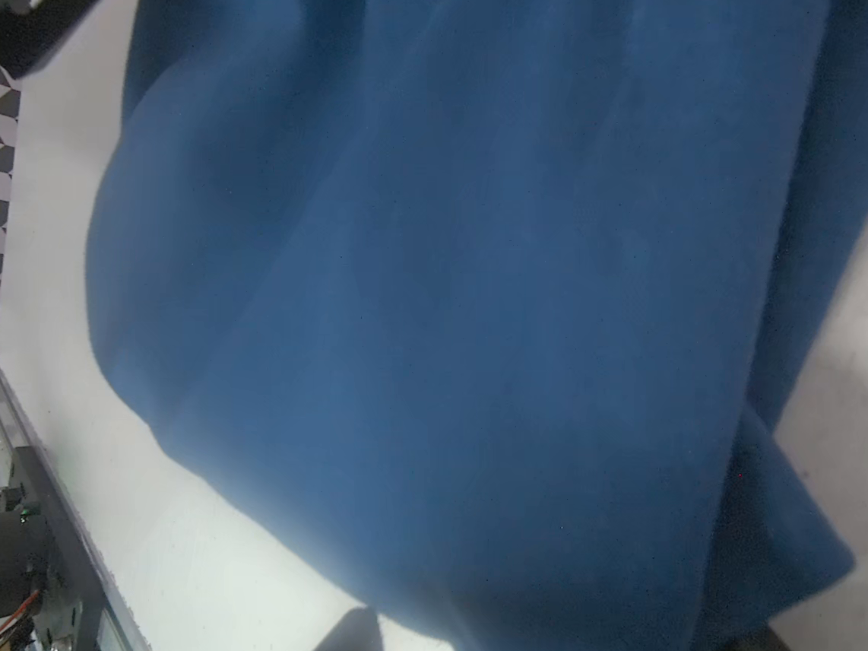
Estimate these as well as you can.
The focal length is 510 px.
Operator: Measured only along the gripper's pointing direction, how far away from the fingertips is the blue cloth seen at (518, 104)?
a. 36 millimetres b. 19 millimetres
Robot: a.
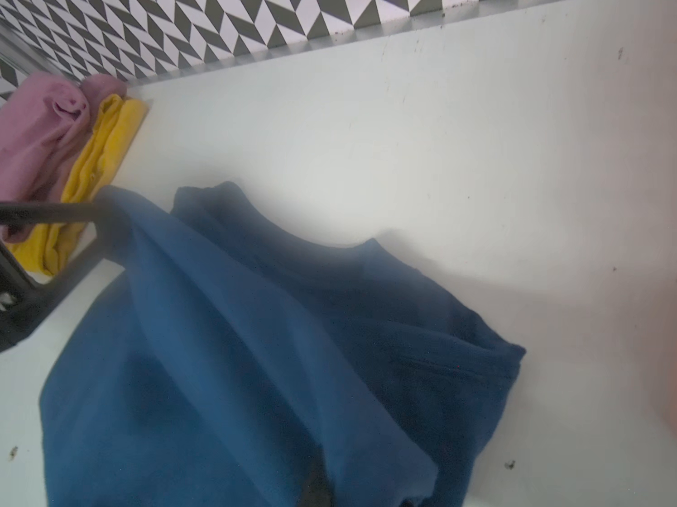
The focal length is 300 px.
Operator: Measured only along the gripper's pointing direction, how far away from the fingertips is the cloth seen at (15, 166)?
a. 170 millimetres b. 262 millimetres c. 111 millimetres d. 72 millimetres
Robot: b.
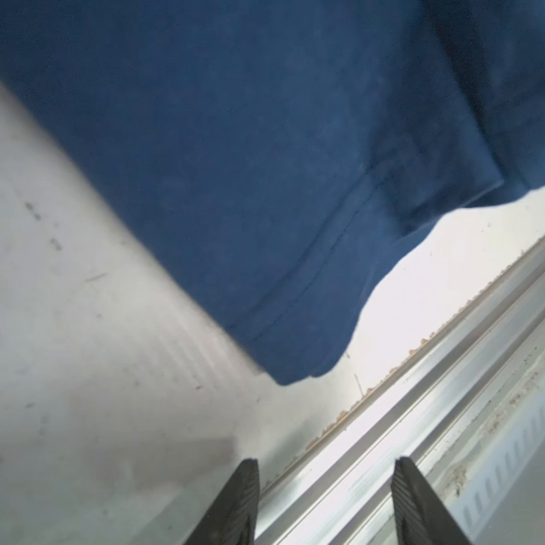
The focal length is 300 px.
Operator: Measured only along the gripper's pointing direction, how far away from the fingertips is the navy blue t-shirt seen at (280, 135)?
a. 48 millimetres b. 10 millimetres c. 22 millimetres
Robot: c.
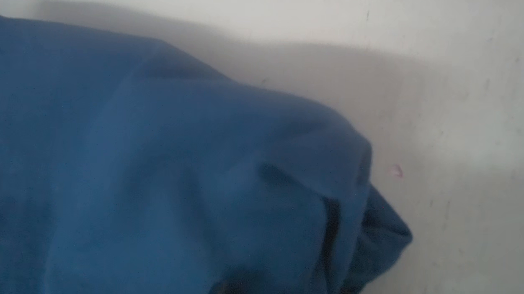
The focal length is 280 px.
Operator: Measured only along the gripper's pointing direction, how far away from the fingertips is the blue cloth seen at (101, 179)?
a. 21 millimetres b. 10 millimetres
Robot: a.
